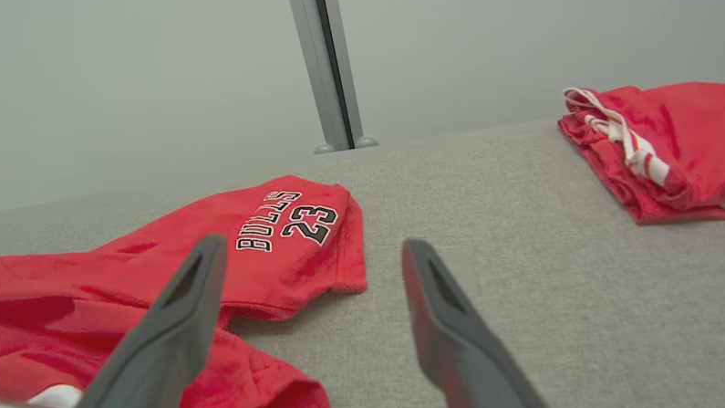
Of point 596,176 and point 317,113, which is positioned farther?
point 317,113

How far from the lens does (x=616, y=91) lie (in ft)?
1.248

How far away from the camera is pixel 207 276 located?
8.8 centimetres

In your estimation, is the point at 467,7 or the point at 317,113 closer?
the point at 467,7

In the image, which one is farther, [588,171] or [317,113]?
[317,113]

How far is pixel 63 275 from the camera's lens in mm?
229

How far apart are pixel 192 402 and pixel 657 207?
0.265 m

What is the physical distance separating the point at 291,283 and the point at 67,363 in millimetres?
114

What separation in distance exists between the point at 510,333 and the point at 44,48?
0.814 m

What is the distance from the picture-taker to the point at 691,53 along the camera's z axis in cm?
64.8

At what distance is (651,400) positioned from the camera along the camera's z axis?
0.605ft

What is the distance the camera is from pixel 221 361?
183mm

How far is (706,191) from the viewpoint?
0.840 ft

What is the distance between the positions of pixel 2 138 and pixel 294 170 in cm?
70.9

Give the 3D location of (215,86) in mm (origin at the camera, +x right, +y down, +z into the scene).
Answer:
(-235, -189, 707)

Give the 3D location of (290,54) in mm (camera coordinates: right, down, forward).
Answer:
(-109, -224, 676)

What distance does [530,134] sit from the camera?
40.6 cm
